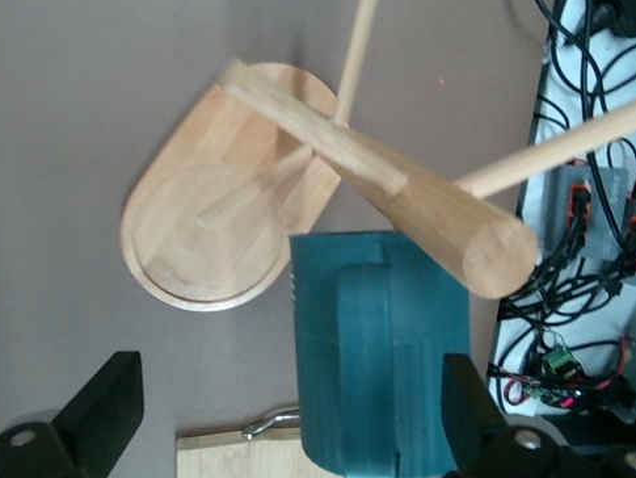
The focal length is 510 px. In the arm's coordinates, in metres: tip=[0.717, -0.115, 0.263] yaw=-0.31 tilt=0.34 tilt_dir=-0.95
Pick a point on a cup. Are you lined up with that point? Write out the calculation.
Cup: at (378, 357)
Where the gripper would land: (220, 181)
Offset right in the picture ≈ 0.032 m
Offset up in the picture ≈ 0.000 m
Picture right, in the arm's axes = (cos(yaw), sin(yaw)) = (cos(-0.31), sin(-0.31)) = (0.952, -0.305)
Picture up, in the arm's axes = (-sin(yaw), cos(yaw)) = (0.305, 0.952)
Move = offset right × picture right + offset up × picture up = 0.032 × (0.952, -0.305) + 0.000 × (0.305, 0.952) = (0.030, -0.010) m
Goal = tip + move = (0.717, -0.115) + (0.030, -0.010) = (0.747, -0.125) m
Distance to move = √(0.030² + (-0.010)²) = 0.032 m
Lined up (within 0.02 m)? 0.032 ≥ 0.02, so no
